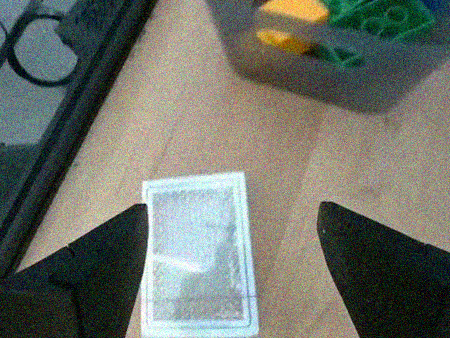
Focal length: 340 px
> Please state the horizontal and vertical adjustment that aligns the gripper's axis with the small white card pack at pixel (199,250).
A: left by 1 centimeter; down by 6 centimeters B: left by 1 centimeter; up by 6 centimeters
A
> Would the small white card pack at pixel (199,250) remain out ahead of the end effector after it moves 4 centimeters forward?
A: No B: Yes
B
